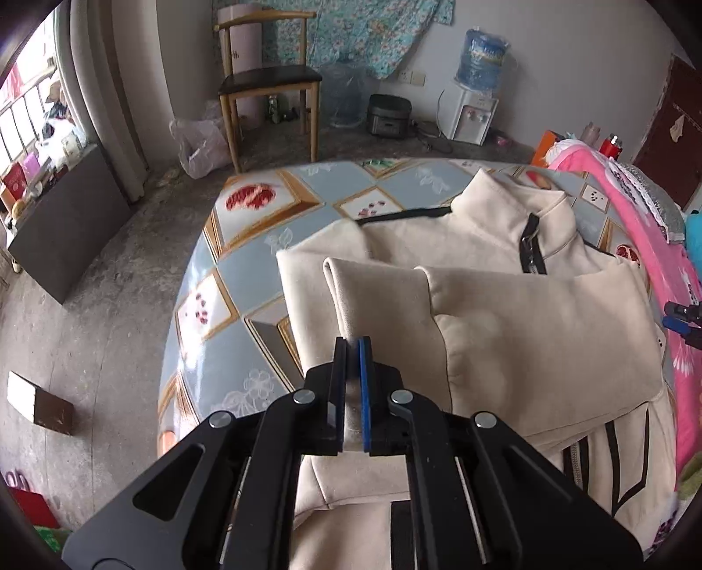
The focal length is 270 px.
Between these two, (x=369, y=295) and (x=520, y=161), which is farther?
(x=520, y=161)

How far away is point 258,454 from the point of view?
0.051m

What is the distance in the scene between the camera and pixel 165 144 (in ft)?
3.347

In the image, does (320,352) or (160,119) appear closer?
(320,352)

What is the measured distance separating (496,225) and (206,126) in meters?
1.266

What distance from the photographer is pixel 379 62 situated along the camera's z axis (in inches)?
47.45

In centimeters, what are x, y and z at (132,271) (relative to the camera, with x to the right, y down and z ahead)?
(-82.2, -2.9, 75.7)

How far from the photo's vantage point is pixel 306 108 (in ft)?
4.140

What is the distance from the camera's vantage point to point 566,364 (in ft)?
0.513

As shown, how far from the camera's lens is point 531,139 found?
5.094 feet

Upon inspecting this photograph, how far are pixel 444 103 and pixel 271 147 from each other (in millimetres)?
1125

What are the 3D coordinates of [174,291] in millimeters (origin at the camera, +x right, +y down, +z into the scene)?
(-579, 42, 735)

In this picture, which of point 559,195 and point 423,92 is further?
point 423,92

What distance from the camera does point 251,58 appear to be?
3.270ft

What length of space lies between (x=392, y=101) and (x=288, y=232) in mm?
1404

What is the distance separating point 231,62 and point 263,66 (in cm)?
38.8

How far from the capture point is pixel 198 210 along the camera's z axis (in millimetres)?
937
